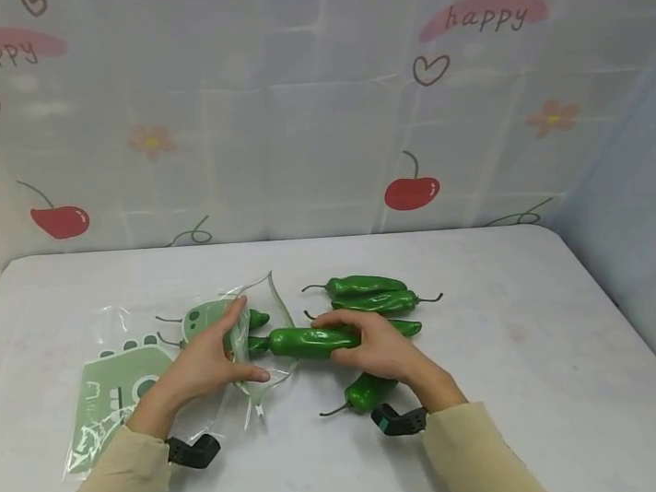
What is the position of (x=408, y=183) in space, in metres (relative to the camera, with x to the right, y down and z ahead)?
(0.134, -0.119, 0.764)

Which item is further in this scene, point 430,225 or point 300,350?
point 430,225

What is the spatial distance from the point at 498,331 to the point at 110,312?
23.15 inches

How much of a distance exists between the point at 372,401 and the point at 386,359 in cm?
9.3

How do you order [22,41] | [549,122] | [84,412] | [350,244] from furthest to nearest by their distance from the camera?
[350,244]
[549,122]
[84,412]
[22,41]

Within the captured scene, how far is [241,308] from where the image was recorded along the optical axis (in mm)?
595

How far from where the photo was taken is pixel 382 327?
0.561m

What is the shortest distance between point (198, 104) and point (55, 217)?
13.61 inches

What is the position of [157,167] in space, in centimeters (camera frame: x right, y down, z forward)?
(-26.9, -13.8, 66.1)

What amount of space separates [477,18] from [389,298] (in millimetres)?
429

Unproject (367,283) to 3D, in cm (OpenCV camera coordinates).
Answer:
(5.9, 6.4, 70.3)

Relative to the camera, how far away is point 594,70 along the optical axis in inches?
25.26

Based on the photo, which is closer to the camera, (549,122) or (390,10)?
(390,10)

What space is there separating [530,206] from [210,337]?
2.040 ft

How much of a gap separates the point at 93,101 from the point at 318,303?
0.463m

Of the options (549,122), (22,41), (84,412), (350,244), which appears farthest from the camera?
(350,244)

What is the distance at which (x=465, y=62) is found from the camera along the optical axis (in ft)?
2.003

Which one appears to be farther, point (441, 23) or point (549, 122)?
point (549, 122)

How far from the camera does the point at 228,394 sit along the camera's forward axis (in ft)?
1.820

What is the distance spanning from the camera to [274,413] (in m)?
0.586

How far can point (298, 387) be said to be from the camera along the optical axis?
2.004 ft

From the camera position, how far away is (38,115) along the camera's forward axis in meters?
0.548

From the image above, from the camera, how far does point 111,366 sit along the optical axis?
23.51 inches
